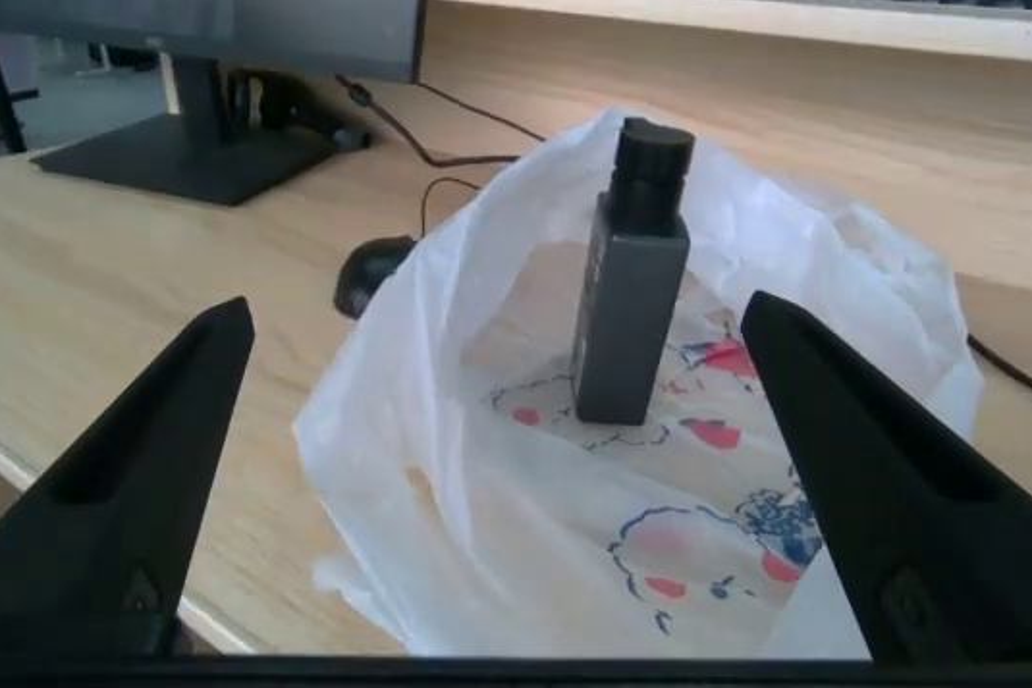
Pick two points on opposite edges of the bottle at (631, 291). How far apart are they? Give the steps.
Physical size ≈ 13.8 cm
Edge pixels: (609, 422), (659, 125)
Size in pixels = sqrt((659 - 609)^2 + (422 - 125)^2) = 301 px
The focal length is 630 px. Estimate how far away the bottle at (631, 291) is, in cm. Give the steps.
Distance = focal length * physical size / size in pixels = 630 * 13.8 / 301 = 28.9 cm
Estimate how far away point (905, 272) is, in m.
0.331
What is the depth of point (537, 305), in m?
0.387
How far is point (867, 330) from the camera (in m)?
0.325
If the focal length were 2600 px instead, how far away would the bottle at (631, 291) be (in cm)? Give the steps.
Distance = focal length * physical size / size in pixels = 2600 * 13.8 / 301 = 119.2 cm
